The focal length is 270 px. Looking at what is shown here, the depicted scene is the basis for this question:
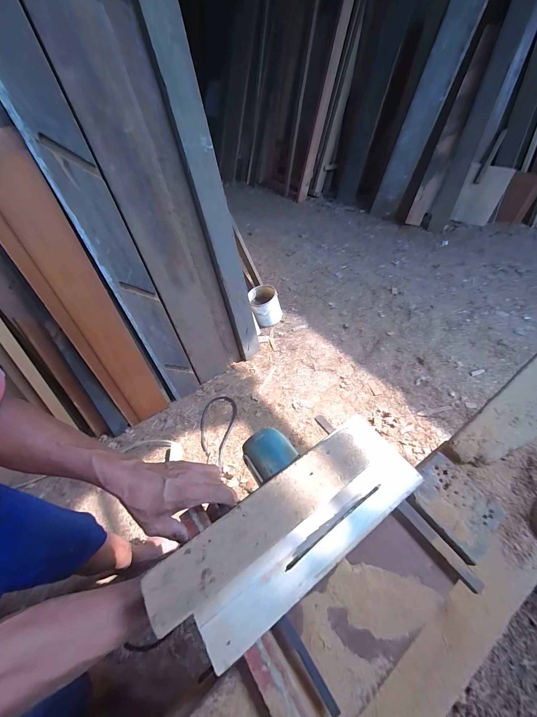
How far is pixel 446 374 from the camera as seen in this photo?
141.7 cm

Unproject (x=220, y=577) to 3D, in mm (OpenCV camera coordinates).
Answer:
(-56, 256, 318)

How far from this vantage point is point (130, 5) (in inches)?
23.21

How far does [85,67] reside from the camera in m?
0.60

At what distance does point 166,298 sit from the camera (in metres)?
1.04

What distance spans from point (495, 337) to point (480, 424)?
145.7 cm

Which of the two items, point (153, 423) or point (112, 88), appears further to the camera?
point (153, 423)

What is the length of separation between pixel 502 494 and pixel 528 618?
0.69 meters

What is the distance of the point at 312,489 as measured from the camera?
36.7 centimetres

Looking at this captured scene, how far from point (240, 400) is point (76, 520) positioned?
0.80 meters

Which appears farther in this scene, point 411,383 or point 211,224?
point 411,383

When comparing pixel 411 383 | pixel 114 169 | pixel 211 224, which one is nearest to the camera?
pixel 114 169

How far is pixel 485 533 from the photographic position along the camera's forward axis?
0.37 metres

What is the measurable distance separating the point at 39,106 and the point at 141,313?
56.8 centimetres

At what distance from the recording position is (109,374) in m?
1.04

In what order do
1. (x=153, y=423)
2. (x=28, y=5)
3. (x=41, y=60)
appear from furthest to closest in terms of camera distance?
(x=153, y=423)
(x=41, y=60)
(x=28, y=5)

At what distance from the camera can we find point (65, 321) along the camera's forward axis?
87.8 cm

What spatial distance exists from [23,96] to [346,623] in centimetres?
111.9

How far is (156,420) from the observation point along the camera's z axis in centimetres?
126.5

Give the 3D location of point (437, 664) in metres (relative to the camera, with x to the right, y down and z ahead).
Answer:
(0.203, 0.367, 0.328)

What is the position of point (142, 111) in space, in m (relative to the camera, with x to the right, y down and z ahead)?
(-0.332, -0.650, 0.719)

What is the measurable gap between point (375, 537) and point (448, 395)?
1190 millimetres

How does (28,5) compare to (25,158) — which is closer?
(28,5)
